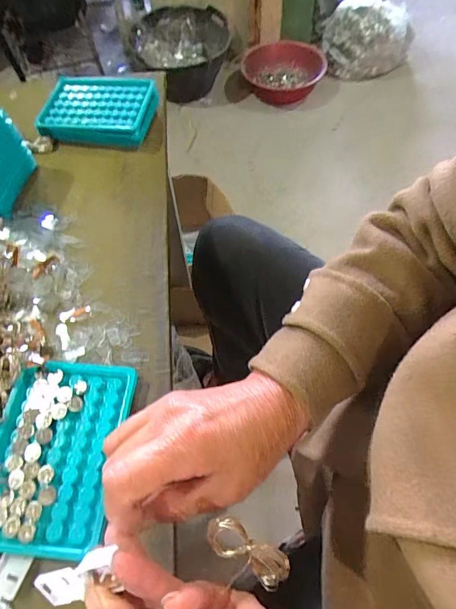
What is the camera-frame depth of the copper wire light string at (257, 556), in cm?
22.1
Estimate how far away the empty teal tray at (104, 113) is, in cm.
48.0
